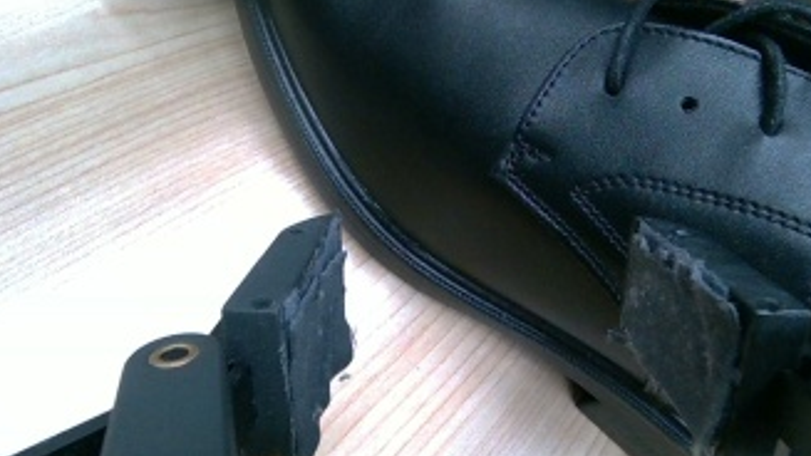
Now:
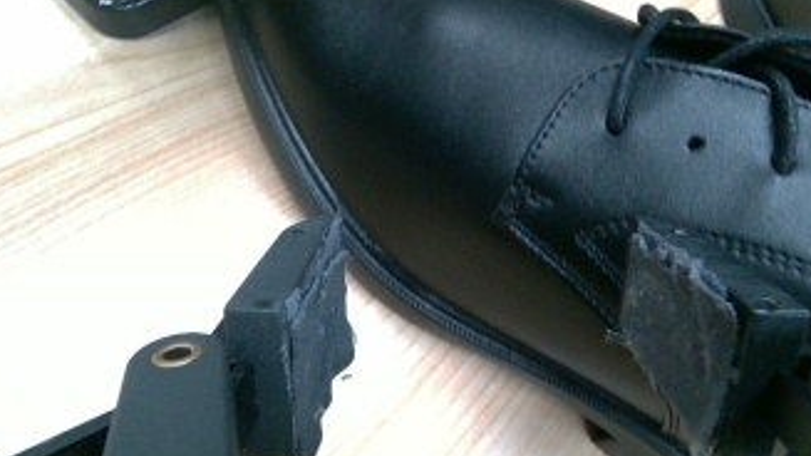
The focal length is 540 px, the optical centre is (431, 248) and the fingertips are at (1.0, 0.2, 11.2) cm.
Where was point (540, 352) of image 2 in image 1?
[531, 311]
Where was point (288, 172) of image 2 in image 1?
[292, 130]
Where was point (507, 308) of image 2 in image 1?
[501, 265]
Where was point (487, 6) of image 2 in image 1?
out of view
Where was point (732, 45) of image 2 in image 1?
[727, 13]
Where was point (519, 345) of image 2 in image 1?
[511, 305]
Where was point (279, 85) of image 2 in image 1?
[285, 43]
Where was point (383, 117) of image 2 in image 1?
[388, 75]
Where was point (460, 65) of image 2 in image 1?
[465, 26]
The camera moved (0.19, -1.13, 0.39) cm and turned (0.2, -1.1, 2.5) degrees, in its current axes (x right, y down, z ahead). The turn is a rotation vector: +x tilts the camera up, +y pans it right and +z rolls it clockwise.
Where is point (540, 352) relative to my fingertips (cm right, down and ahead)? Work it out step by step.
Match in image 1: (531, 311)
Lens distortion: small
Without the rotation = (531, 311) rotated by (-0.2, 1.1, -2.5) degrees = (545, 308)
Disparity in y = 308 − 352 = -44 px
Pixels from centre = 308 − 248 = 60 px
Depth = (focal length × move down − pixels from centre × move ahead) ÷ disparity = (540 × (-1.13) − 60 × 0.39) ÷ (-44) = (-610.2 − 23.4) ÷ (-44) = -633.6 ÷ (-44) = 14.4 cm
Right of the camera = (x − centre x) × depth ÷ focal length = (540 − 431) × 14.4 ÷ 540 = 2.9 cm
Down from the camera = (y − centre y) × depth ÷ focal length = (352 − 248) × 14.4 ÷ 540 = 2.8 cm
Offset = (right, down, depth) − fingertips = (2.9, 2.8, 14.4) − (1.0, 0.2, 11.2) = (1.9, 2.6, 3.2) cm
Is that point where the fingertips would close? no
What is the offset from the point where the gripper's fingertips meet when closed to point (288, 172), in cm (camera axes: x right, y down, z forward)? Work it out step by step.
Match in image 1: (292, 130)
Lens distortion: small
Without the rotation = (292, 130) rotated by (-0.2, 1.1, -2.5) degrees = (298, 138)
Disparity in y = 138 − 172 = -34 px
Pixels from centre = 138 − 248 = -110 px
Depth = (focal length × move down − pixels from centre × move ahead) ÷ disparity = (540 × (-1.13) − (-110) × 0.39) ÷ (-34) = (-610.2 − (-42.9)) ÷ (-34) = -567.3 ÷ (-34) = 16.7 cm
Right of the camera = (x − centre x) × depth ÷ focal length = (288 − 431) × 16.7 ÷ 540 = -4.4 cm
Down from the camera = (y − centre y) × depth ÷ focal length = (172 − 248) × 16.7 ÷ 540 = -2.4 cm
Offset = (right, down, depth) − fingertips = (-4.4, -2.4, 16.7) − (1.0, 0.2, 11.2) = (-5.4, -2.6, 5.5) cm
Is that point where the fingertips would close? no
